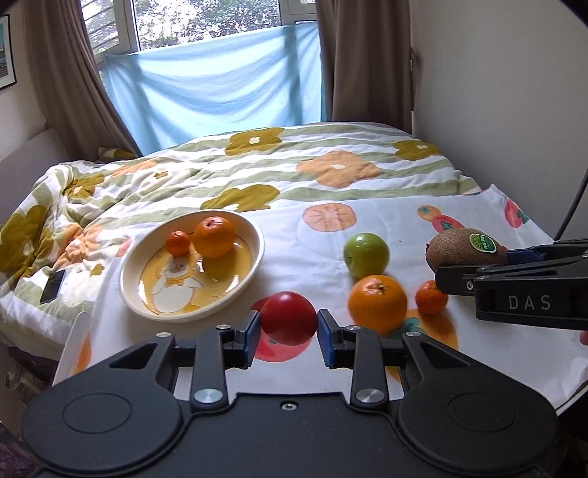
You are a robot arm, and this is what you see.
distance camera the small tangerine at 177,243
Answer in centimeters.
35.4
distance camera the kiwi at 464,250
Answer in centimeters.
15.2
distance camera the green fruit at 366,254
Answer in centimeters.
29.4
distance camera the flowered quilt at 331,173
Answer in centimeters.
89.0
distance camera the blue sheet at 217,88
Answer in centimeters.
133.4
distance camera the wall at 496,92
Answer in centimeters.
66.4
